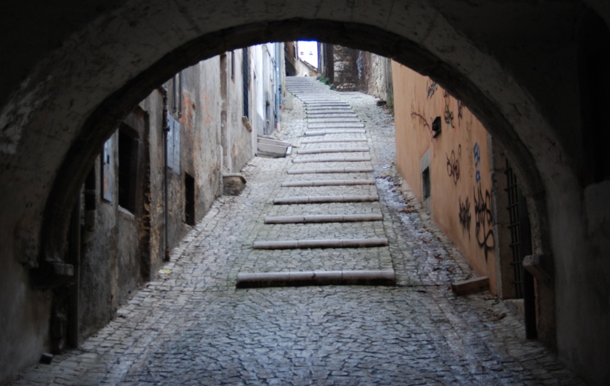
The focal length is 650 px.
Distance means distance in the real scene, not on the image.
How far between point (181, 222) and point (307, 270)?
97.1 inches

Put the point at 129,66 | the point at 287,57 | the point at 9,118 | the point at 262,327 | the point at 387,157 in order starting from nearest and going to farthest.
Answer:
1. the point at 9,118
2. the point at 129,66
3. the point at 262,327
4. the point at 387,157
5. the point at 287,57

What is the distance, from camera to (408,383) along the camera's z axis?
438 cm

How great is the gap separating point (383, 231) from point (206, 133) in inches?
145

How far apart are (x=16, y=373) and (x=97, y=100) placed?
191 cm

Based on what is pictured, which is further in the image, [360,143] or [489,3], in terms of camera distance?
[360,143]

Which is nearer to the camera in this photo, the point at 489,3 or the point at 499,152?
the point at 489,3

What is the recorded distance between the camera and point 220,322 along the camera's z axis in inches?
244

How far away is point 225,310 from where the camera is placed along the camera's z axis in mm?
6629

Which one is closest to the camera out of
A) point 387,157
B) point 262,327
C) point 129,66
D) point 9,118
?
point 9,118

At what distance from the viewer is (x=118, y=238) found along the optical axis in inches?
264

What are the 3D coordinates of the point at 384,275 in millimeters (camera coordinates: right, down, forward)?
(906, 944, 7352)

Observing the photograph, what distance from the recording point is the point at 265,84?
21.0m

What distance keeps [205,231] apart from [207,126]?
211 centimetres

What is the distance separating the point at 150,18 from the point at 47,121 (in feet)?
3.11

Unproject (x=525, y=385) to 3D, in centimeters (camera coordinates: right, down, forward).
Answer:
(144, 126, 423)

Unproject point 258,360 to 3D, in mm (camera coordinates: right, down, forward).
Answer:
(-363, 1299, 5023)

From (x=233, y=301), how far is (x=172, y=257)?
1.99 meters

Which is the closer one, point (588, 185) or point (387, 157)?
point (588, 185)

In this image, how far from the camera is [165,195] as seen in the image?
27.7 ft

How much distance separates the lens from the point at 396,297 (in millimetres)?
6816

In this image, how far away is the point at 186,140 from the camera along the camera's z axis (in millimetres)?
9750

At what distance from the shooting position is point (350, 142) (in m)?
17.2
